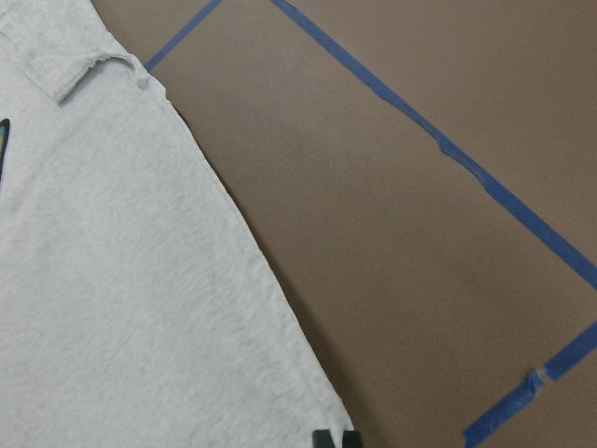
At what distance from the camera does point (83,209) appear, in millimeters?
394 millimeters
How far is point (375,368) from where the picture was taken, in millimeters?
282 millimeters
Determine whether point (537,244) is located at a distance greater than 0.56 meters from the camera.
Nope
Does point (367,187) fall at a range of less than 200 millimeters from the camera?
Nope
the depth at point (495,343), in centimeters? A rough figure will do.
27 centimeters
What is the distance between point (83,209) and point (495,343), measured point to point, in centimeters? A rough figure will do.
35 centimeters
